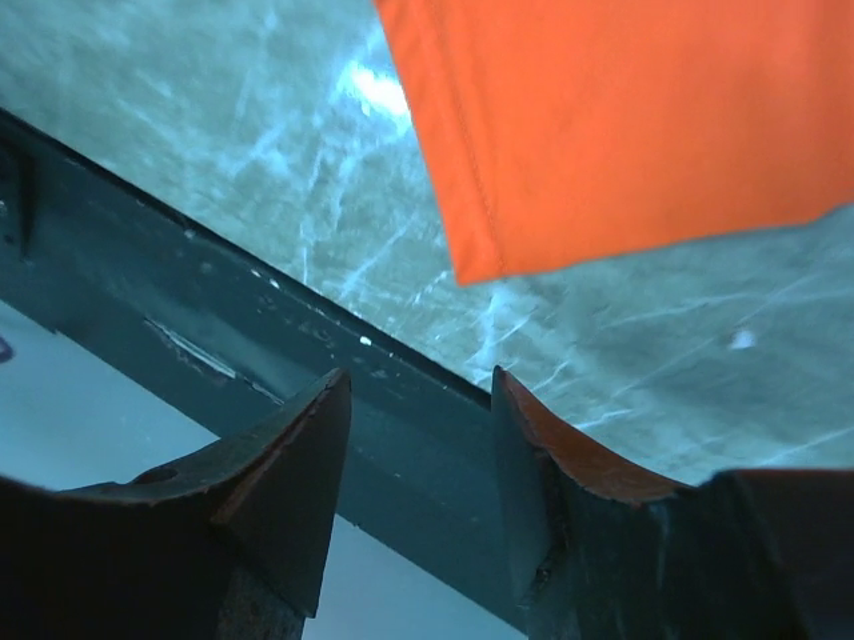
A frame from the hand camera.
**How far forward until the jaws are level with the dark rail at (268, 335), in inches? A rough figure will do. Number only.**
3

**Could you work out how far sideways the hand has to go to line up with the dark rail at (268, 335), in inches? A rough figure will do.**
3 to the left

